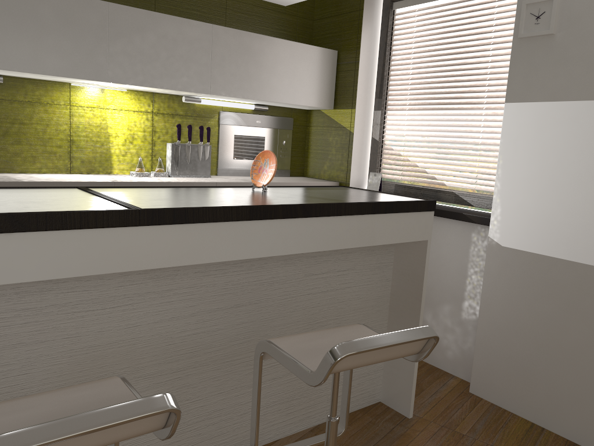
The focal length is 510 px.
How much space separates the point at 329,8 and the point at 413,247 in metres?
2.25

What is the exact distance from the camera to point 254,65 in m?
3.46

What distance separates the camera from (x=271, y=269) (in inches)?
86.9

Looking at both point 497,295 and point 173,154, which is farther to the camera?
point 173,154

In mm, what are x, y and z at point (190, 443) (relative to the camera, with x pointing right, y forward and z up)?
(-434, 2098, -900)

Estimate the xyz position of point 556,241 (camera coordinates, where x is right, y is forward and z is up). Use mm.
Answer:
(1286, 2554, -94)

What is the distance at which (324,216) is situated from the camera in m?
2.07

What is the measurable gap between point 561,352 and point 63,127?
9.95 ft

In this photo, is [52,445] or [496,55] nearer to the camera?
[52,445]

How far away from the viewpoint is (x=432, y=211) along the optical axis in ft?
8.17

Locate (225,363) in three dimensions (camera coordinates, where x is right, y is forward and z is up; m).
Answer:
(-0.30, 2.14, -0.59)

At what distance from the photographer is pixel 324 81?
12.6 feet

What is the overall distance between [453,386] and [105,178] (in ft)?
7.86

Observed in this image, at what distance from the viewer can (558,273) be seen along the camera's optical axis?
2.55m

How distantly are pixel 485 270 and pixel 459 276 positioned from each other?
0.28 metres

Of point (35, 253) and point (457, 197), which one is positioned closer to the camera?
point (35, 253)

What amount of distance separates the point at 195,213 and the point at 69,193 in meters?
0.54

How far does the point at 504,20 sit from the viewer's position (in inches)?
450

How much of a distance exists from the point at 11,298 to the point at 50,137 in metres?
1.74

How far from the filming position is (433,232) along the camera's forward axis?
328 centimetres

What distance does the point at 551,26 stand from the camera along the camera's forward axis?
98.2 inches

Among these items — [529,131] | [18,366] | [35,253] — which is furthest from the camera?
[529,131]

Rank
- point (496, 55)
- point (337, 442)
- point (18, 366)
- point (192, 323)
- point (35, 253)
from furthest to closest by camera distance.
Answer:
point (496, 55) → point (337, 442) → point (192, 323) → point (18, 366) → point (35, 253)
